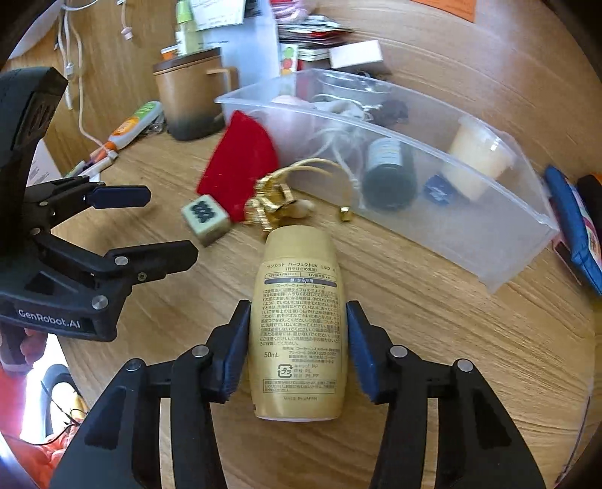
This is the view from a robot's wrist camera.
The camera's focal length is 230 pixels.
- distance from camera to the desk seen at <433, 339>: 11.4 centimeters
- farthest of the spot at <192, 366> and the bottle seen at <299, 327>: the bottle seen at <299, 327>
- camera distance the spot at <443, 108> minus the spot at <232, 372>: 10.2 centimeters
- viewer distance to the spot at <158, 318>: 12.1 centimeters
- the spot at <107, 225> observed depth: 16.9 centimeters
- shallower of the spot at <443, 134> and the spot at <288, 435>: the spot at <288, 435>
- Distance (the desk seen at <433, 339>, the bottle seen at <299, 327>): 8.4 centimeters
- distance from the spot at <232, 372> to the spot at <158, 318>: 7.9 centimeters
